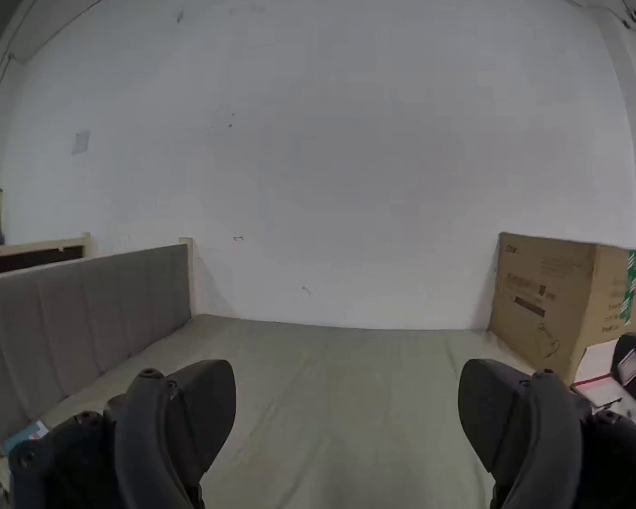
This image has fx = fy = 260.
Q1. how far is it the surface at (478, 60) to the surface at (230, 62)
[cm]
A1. 129.7 centimetres.

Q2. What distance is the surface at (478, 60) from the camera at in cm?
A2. 92.1 centimetres.

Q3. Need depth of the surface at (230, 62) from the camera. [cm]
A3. 109.1 centimetres.

